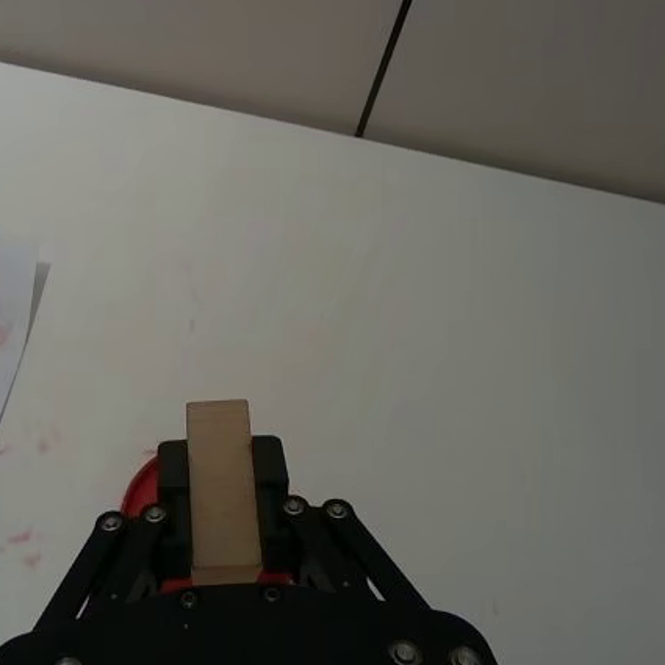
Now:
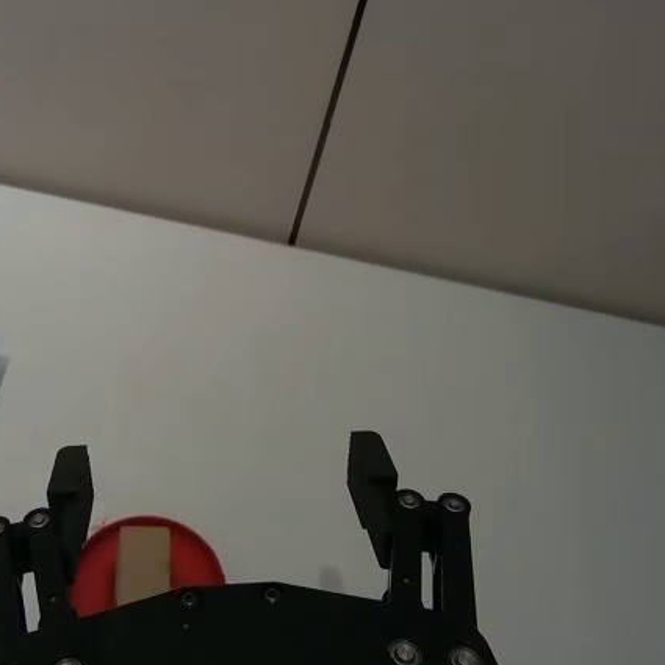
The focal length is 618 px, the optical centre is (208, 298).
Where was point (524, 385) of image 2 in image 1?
[625, 300]
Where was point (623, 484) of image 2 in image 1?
out of view
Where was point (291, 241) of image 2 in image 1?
[359, 133]
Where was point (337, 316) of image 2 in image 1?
[412, 219]
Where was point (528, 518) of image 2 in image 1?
[625, 449]
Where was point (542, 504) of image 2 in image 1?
[642, 434]
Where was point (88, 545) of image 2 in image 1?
[144, 476]
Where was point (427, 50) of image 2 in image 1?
out of view
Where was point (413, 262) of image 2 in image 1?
[497, 157]
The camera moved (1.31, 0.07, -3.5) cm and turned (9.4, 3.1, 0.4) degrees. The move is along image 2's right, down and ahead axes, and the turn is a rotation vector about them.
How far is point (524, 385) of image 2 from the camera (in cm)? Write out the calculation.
Same point in image 1: (625, 300)
Lens distortion: small
Corrected for the turn = (625, 300) rotated by (-9.4, -3.1, -0.4) degrees = (583, 398)
Shift in x = 583 − 524 = 59 px
Pixels from centre = 583 − 208 = 375 px
Depth = (focal length × move right − pixels from centre × move ahead) / shift = (618 × 1.31 − 375 × (-3.5)) / 59 = (809.58 − (-1312.5)) / 59 = 2122.08 / 59 = 36.0 cm
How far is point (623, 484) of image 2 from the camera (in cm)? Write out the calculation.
Same point in image 1: out of view, so can't triangulate
Estimated depth ≈ 31.9 cm
